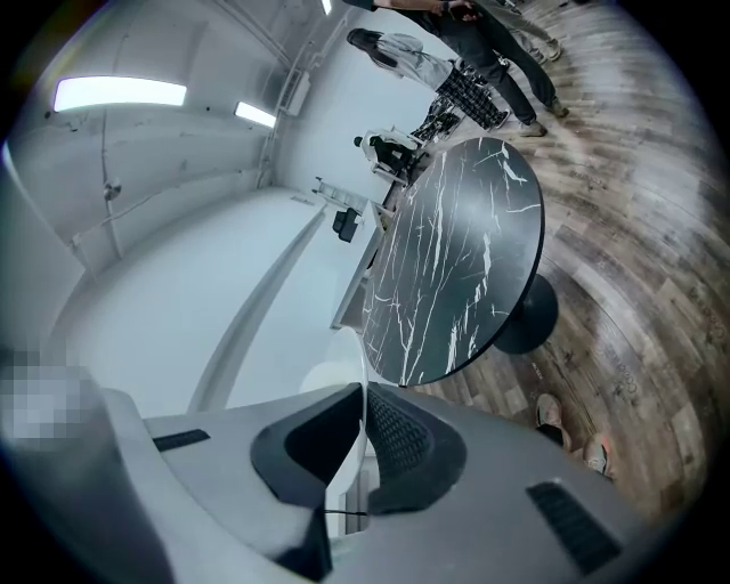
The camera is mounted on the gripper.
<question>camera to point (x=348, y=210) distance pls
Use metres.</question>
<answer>2.32</answer>
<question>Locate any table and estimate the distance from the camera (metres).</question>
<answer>(x=457, y=261), 0.32 m</answer>
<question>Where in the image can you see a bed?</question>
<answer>not found</answer>
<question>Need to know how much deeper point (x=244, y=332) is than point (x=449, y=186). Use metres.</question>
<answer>0.75</answer>
